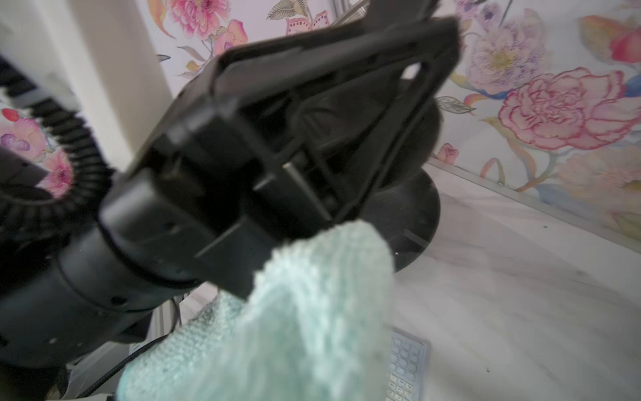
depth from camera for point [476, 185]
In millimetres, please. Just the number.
489
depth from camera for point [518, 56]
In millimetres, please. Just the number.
364
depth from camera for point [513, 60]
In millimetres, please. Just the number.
372
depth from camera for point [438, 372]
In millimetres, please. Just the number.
322
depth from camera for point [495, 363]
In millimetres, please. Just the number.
309
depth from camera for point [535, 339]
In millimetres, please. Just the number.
311
